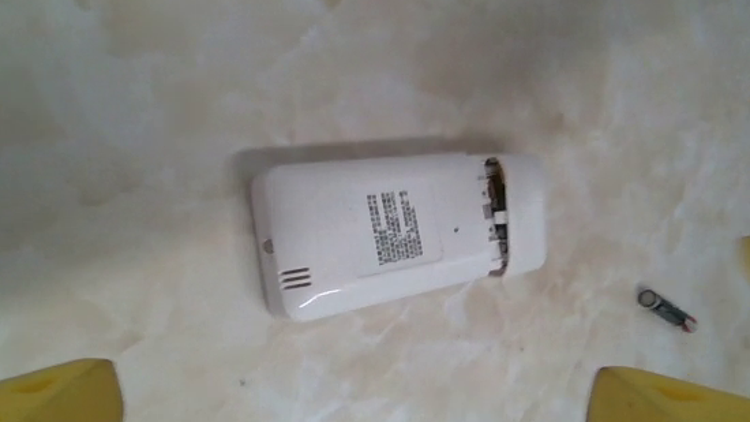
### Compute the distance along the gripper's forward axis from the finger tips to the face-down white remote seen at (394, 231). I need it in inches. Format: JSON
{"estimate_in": 4.0}

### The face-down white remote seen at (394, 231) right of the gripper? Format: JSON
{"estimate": true}

